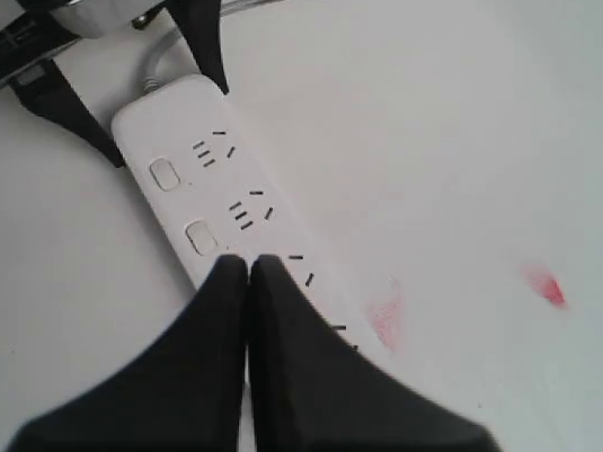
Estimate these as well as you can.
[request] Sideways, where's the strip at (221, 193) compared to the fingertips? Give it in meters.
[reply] 0.010 m to the left
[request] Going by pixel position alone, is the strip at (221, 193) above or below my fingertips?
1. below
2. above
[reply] 2
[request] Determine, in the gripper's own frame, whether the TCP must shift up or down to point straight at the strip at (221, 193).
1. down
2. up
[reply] 1
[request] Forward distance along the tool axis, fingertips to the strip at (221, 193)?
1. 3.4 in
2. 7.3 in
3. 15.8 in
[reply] 2
